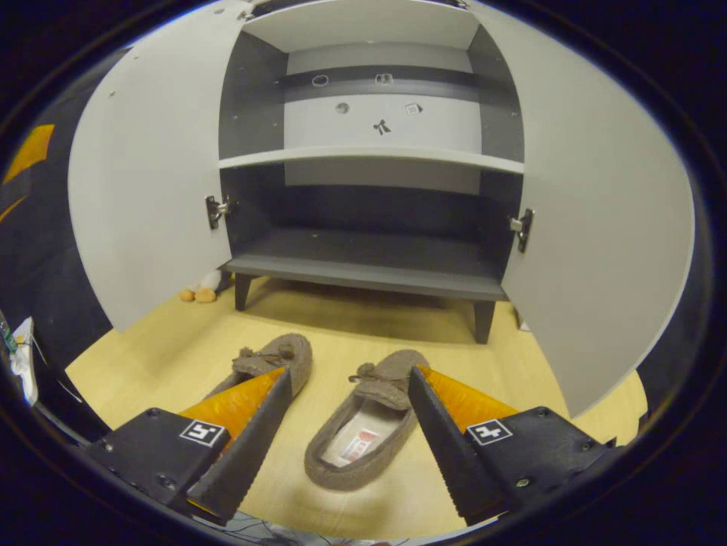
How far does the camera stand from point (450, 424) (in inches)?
3.10

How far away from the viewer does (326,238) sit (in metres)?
0.506

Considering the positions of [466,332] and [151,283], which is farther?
[466,332]

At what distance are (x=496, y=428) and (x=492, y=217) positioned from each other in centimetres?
41.7

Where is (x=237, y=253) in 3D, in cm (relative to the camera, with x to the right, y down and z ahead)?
(-23.6, -4.3, 41.2)

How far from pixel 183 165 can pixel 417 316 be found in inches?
19.36

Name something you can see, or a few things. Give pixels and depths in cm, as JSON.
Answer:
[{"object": "pale shelf", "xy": [374, 152], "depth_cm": 26.4}, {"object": "shoe cabinet", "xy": [366, 262], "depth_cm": 39.0}, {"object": "wooden floor", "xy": [177, 357], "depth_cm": 29.5}]

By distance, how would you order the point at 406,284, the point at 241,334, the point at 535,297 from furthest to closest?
the point at 241,334 → the point at 406,284 → the point at 535,297

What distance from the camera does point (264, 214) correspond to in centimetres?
50.1

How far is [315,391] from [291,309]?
21.9cm

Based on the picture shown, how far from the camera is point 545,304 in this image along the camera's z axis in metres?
0.195

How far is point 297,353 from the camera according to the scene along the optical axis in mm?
274

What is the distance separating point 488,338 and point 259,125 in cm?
67.0

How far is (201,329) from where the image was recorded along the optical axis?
1.221 ft

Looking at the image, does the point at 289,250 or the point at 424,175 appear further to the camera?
the point at 424,175

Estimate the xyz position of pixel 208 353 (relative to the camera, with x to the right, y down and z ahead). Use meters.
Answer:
(-0.252, 0.150, 0.319)

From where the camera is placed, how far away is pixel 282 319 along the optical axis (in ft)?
1.383

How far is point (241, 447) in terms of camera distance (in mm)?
58
